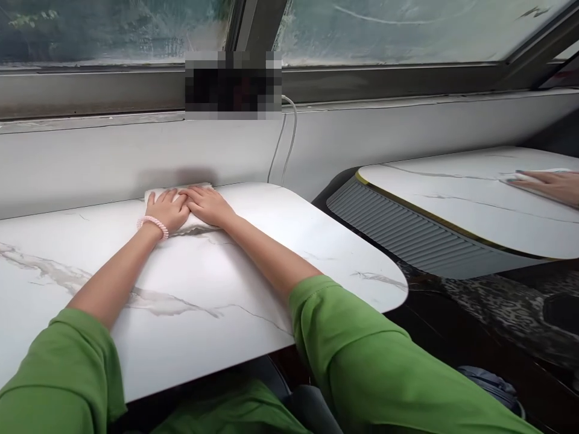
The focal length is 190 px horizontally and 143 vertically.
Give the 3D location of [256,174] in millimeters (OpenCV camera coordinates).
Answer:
(-79, -156, 576)

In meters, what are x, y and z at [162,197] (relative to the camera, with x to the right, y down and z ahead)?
(-0.230, -0.056, 0.336)

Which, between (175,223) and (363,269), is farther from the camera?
(363,269)

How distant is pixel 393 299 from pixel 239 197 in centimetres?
34.2

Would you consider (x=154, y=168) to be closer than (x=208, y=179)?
Yes

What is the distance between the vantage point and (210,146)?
0.394 m

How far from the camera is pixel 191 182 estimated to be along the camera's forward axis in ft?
1.422

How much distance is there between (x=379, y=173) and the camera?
80.7 cm

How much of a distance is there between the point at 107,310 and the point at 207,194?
0.312 metres

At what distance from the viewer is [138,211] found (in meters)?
0.333

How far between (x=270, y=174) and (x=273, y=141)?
12.8 centimetres

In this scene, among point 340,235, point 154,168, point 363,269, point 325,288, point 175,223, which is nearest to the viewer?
point 325,288

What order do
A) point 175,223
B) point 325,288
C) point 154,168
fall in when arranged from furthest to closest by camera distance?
point 154,168 > point 175,223 > point 325,288

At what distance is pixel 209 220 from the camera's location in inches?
12.98

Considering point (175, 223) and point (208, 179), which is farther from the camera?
point (208, 179)

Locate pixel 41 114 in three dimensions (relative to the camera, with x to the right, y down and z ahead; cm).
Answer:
(-40.7, -26.3, 19.4)

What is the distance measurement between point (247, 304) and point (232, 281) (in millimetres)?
44

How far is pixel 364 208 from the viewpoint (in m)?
0.743

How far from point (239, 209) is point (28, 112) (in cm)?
48.9

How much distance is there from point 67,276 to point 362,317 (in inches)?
14.33

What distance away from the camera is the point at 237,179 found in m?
0.540

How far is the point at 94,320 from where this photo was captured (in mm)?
125

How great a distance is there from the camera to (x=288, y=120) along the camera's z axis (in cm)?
46.4
